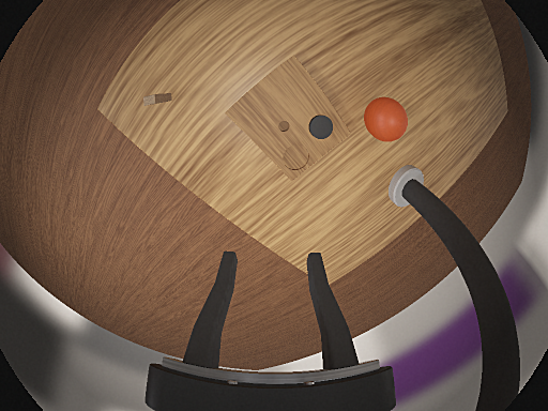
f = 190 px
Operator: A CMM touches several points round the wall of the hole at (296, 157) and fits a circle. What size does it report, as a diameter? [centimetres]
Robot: 4 centimetres.
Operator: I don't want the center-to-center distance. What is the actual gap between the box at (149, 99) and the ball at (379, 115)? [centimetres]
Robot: 26 centimetres.
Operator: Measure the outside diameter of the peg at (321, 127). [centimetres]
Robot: 3 centimetres.
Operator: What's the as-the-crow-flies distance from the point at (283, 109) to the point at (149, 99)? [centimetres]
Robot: 16 centimetres.
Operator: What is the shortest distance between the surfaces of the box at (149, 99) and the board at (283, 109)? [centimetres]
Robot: 8 centimetres.
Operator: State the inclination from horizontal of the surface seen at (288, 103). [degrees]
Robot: 0°.
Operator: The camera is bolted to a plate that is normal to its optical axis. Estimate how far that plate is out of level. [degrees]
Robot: 34°.
